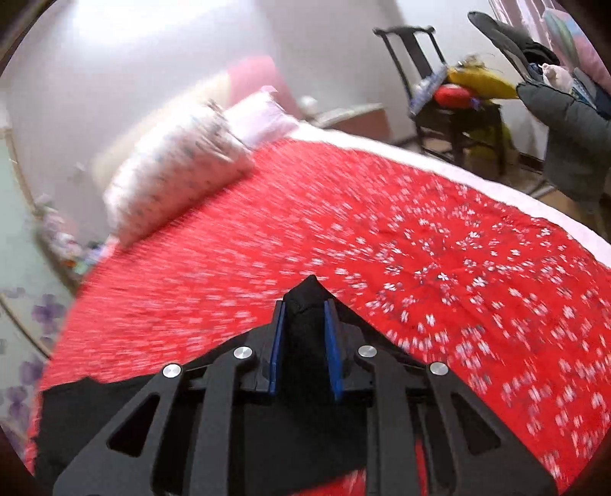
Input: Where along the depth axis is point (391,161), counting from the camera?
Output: 438 mm
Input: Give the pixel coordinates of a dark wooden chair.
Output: (439,103)
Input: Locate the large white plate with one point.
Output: no large white plate in view
